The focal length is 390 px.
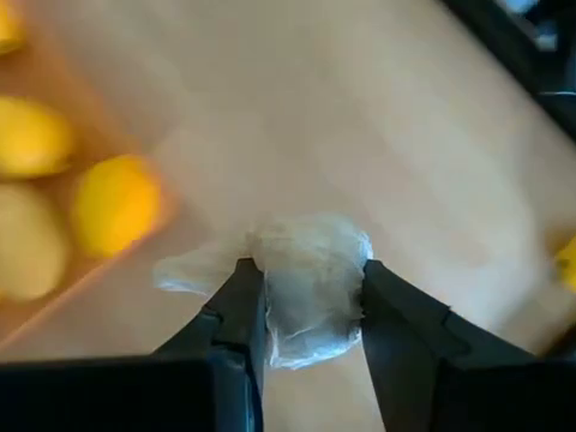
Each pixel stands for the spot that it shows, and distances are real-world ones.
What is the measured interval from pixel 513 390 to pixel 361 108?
27.4 centimetres

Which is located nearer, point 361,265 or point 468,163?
point 361,265

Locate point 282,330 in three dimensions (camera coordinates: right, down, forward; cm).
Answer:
(-0.1, 2.9, 9.9)

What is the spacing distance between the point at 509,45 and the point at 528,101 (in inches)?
1.76

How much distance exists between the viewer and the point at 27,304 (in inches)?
11.44

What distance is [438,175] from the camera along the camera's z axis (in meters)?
0.299

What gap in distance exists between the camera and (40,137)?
0.809 feet

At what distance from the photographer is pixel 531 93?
11.74 inches

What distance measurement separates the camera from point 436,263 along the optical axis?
300 mm

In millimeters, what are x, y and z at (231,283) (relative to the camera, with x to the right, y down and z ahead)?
(-13, 15, 88)

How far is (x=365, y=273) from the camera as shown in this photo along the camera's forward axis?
96 millimetres

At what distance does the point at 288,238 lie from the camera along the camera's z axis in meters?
0.102

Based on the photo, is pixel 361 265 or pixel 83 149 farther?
pixel 83 149

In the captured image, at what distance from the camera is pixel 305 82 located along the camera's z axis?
0.971ft

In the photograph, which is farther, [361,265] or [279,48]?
[279,48]

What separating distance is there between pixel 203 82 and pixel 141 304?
17.6 centimetres

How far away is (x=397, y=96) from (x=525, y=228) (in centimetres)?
14.0

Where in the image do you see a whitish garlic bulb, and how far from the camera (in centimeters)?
[306, 257], 9.8 centimeters
